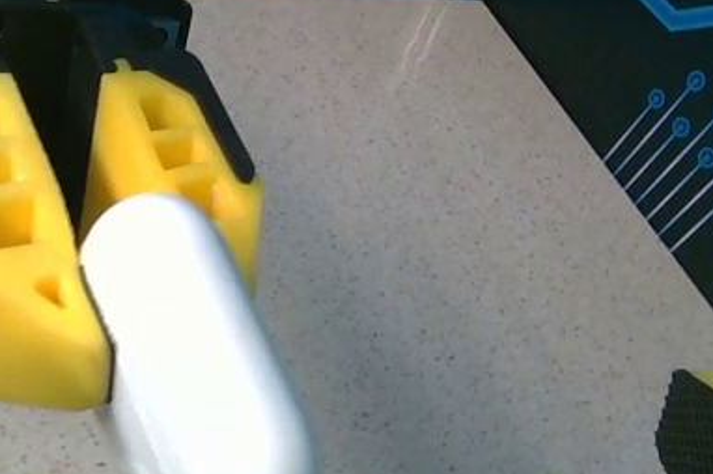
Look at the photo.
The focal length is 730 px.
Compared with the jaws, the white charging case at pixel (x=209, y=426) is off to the left.
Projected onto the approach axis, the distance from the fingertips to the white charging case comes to 1 centimetre.
